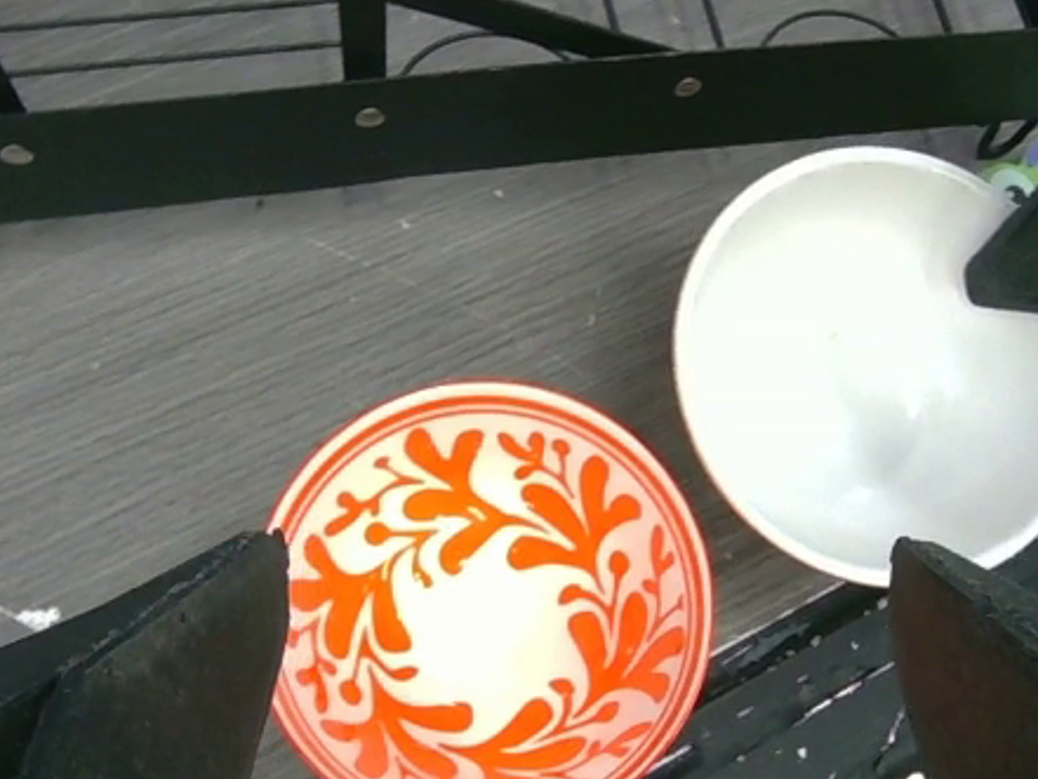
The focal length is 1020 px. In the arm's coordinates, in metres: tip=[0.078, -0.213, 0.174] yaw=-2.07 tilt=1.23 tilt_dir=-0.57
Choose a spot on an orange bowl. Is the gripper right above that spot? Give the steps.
Orange bowl: pixel (500, 566)
Going straight down, the gripper lands at: (493, 689)
Offset right in the image: about 0.001 m
Offset up in the image: about 0.035 m
Image right, in the arm's axes = (cos(yaw), sin(yaw)) = (cos(-2.07), sin(-2.07)) = (-0.479, -0.878)
Image up, in the arm's axes = (-sin(yaw), cos(yaw)) = (0.878, -0.479)
Move = offset right * image right + offset up * image up = 0.001 * (-0.479, -0.878) + 0.035 * (0.878, -0.479) = (0.030, -0.018) m
Target = tip + move = (0.078, -0.213) + (0.030, -0.018) = (0.108, -0.231) m
Distance to move = sqrt(0.030^2 + (-0.018)^2) = 0.035 m
Lined up (within 0.02 m)? 0.035 >= 0.02, so no
